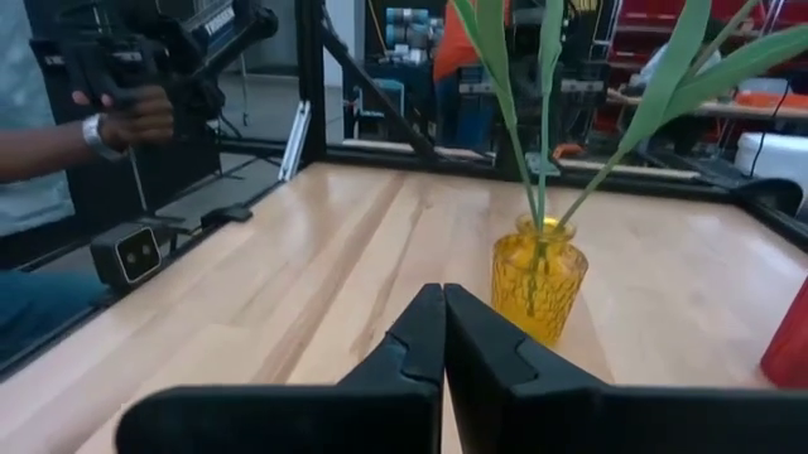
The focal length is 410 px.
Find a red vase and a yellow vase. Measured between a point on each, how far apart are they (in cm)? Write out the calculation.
Red vase: at (784, 363), depth ≈ 30.0 cm
Yellow vase: at (539, 264), depth ≈ 30.2 cm
Offset across the image ≈ 19.6 cm
Depth offset = 30.2 - 30.0 = 0.2 cm
Total distance = √(offset across the image² + depth offset²) = √(19.6² + 0.2²) = 19.6 cm
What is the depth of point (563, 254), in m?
0.31
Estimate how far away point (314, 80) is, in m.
0.70
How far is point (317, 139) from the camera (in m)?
0.75
